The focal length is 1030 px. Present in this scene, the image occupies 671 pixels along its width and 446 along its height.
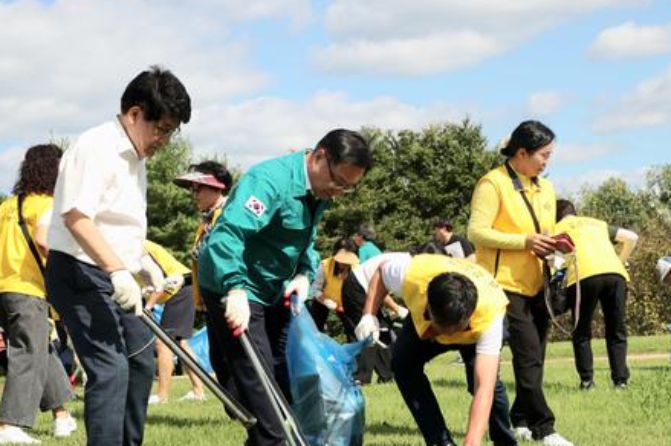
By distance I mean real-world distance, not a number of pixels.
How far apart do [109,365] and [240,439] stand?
228cm

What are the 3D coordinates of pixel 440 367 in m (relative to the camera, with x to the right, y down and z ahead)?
(1.35, 1.85, 13.10)

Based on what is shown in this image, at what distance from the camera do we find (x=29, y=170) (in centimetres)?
656

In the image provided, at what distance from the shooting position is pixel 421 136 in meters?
40.2

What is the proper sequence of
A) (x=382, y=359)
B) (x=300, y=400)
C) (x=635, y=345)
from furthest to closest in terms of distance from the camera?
(x=635, y=345)
(x=382, y=359)
(x=300, y=400)

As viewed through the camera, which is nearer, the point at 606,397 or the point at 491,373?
the point at 491,373

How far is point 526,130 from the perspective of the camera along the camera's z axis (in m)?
6.04

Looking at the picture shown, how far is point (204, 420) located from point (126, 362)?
331 cm

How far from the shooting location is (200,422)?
7.56 metres

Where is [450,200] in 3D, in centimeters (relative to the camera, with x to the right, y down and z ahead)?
(435, -84, 3903)

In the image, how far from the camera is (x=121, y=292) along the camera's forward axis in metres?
4.16

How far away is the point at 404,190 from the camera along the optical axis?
39365mm

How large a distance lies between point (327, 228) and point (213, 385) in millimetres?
34123

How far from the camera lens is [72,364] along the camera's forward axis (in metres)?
13.7

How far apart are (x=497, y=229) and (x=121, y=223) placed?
2.48m

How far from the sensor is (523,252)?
6010 mm

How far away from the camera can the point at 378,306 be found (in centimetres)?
531

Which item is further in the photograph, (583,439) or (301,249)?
(583,439)

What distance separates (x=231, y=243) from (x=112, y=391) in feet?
2.81

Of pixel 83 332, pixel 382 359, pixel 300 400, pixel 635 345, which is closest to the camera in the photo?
pixel 83 332

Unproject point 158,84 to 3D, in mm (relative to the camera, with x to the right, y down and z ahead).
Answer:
(-761, -594, 4438)

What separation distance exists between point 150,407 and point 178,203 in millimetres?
30663

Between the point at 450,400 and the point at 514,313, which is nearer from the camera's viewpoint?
the point at 514,313
